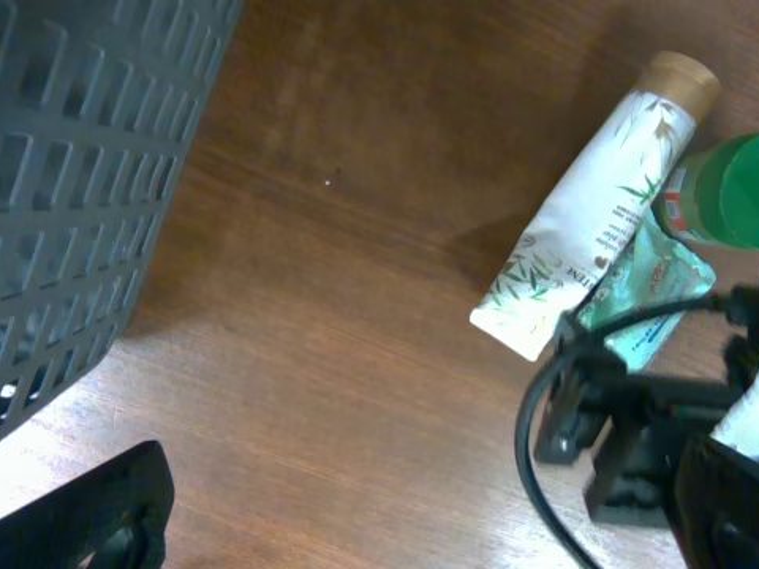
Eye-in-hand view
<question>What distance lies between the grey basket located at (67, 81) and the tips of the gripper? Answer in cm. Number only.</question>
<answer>18.1</answer>
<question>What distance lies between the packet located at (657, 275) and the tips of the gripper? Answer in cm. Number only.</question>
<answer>27.6</answer>
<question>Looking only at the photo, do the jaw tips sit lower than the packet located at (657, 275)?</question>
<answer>yes</answer>
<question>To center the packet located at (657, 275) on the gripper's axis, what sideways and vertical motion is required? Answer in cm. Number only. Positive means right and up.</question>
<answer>(14.6, -6.6)</answer>
